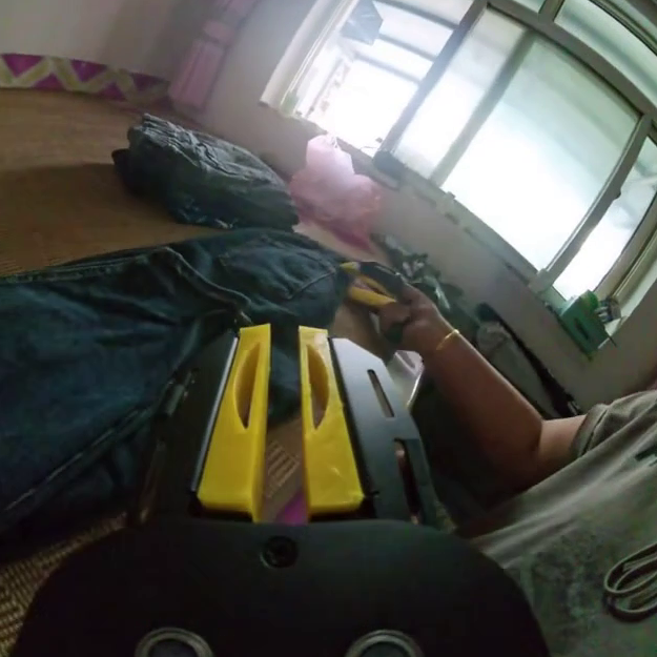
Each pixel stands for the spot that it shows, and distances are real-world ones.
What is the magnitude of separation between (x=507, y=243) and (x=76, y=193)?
1.686 meters

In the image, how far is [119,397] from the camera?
221mm

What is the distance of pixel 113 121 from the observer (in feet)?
2.757

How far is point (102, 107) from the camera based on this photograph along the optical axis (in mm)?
950

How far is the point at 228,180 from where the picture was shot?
0.568 metres

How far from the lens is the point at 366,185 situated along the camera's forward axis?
1.096 meters

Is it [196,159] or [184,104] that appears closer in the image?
[196,159]

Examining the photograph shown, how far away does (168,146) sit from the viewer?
17.89 inches

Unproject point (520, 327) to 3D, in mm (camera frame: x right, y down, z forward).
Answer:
(997, -2, 1376)

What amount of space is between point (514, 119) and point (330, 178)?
1125 millimetres

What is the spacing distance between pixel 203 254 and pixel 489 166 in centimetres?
155.4

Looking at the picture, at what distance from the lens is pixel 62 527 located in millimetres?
127

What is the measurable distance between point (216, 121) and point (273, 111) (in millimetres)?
402

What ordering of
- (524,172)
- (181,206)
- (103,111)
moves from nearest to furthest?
(181,206), (103,111), (524,172)

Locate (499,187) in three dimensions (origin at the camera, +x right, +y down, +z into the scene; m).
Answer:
(0.916, -0.721, 1.328)

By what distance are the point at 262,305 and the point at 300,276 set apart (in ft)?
0.374

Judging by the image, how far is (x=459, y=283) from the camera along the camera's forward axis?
56.60 inches

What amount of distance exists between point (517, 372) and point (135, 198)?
140.3 centimetres

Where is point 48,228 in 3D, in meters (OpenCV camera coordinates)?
(-0.427, -0.157, 0.312)

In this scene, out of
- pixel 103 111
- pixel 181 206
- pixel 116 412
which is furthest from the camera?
pixel 103 111

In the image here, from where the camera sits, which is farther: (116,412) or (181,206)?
(181,206)

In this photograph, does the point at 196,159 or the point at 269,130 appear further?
the point at 269,130

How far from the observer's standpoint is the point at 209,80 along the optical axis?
54.26 inches
